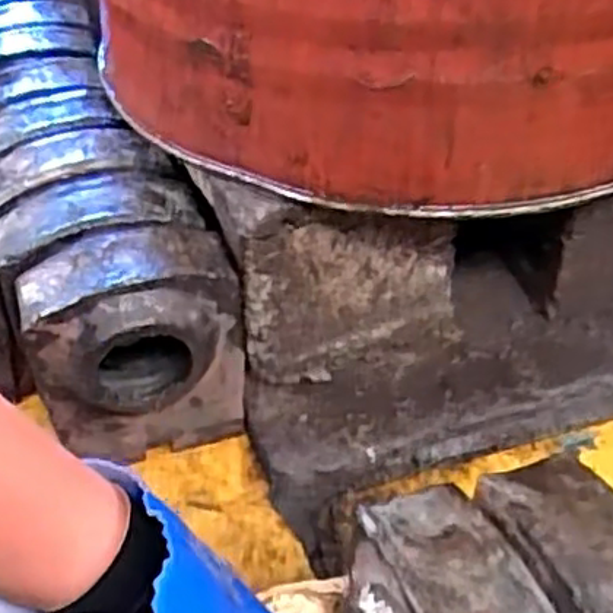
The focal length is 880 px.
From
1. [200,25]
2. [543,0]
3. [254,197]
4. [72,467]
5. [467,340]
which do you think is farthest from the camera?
[467,340]

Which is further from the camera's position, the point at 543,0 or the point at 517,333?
the point at 517,333

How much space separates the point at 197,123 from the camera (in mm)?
620

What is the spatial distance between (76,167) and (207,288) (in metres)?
0.17

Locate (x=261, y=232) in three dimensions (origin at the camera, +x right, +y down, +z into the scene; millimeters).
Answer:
(-32, -53, 615)

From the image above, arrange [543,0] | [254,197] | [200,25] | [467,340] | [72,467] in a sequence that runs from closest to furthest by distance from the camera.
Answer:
1. [72,467]
2. [543,0]
3. [200,25]
4. [254,197]
5. [467,340]

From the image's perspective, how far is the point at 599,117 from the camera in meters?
0.58

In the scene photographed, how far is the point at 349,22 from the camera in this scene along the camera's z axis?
0.51m

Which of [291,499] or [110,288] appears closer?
[110,288]

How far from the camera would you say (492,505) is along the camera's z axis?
492 millimetres

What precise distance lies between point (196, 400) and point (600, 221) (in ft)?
1.15

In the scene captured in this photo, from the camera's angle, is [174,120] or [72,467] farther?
[174,120]

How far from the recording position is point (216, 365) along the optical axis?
66.4 centimetres

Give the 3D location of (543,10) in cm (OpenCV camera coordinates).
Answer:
(13.4, -17.0, 50.5)

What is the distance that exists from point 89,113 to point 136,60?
0.409 ft

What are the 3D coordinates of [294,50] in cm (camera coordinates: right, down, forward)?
(-0.8, -15.8, 52.8)

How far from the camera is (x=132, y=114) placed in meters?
0.67

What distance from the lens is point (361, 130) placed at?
55.8 cm

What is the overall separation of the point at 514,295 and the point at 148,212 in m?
0.34

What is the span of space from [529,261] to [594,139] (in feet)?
0.72

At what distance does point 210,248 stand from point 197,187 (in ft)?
0.28

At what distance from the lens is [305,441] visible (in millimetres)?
680

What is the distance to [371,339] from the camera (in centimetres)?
73.7
